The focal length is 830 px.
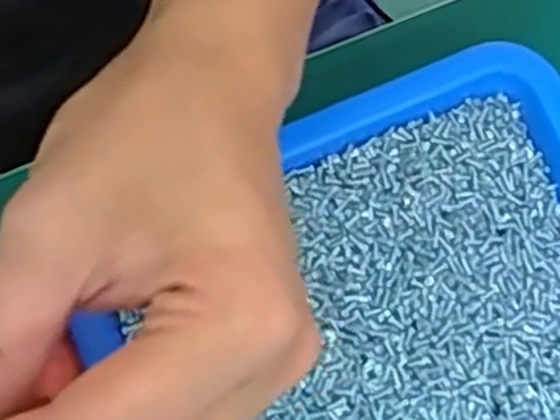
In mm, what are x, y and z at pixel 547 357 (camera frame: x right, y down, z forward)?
(85, 47, 260)

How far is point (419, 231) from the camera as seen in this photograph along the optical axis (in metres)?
0.270

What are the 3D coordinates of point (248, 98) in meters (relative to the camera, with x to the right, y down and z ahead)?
(-0.007, -0.026, 0.197)

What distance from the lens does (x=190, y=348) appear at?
0.154 metres

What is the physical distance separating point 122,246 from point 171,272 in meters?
0.012

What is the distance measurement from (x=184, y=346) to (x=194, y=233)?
25 millimetres

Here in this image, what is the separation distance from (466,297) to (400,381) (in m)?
0.034

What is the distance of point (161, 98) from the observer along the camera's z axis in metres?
0.182

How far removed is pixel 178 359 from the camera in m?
0.153

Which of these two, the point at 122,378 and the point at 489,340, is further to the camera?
the point at 489,340

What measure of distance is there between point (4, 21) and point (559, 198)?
0.712 feet

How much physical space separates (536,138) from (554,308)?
5.7 centimetres

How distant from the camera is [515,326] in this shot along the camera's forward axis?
0.861ft

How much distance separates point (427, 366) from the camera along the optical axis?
265 mm

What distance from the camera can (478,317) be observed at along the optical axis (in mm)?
265

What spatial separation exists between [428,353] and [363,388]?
2.4cm

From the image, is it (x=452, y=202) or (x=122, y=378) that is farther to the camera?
(x=452, y=202)

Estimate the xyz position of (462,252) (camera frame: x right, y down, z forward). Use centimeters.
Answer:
(6.0, 1.4, 26.8)

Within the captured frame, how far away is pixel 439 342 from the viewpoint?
266 mm

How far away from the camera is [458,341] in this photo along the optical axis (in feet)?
0.870
